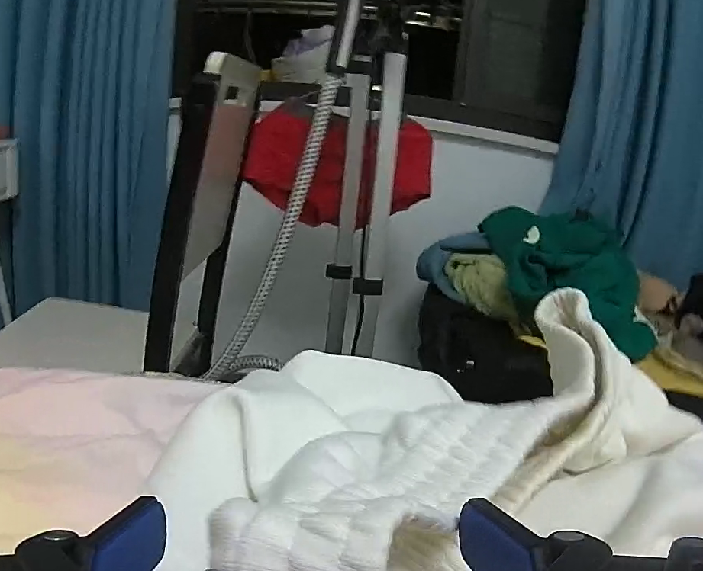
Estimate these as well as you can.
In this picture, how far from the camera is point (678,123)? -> 1.38m
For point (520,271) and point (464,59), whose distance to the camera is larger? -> point (464,59)
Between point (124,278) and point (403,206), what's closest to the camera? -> point (403,206)
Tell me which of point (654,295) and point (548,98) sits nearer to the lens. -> point (654,295)
